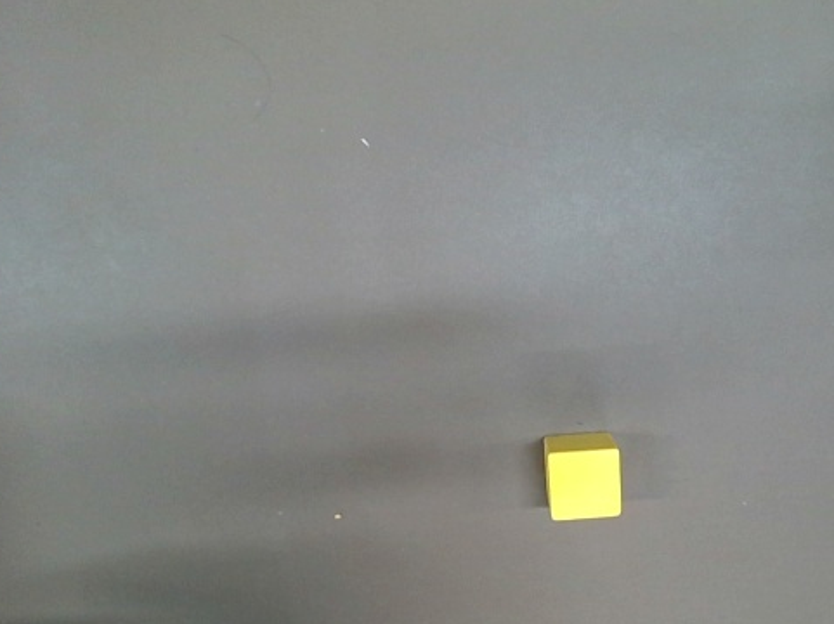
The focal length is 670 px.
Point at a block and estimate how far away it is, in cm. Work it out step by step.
Position in the image: (583, 477)
Edge pixels: (544, 479), (620, 474)
Size in pixels = √((620 - 544)² + (479 - 474)²) = 76 px
Real size ≈ 5.2 cm
Distance = focal length · real size / size in pixels = 670 · 5.2 / 76 = 45.8 cm
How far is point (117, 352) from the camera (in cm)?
49.5
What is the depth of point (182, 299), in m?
0.486
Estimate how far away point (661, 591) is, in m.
0.534
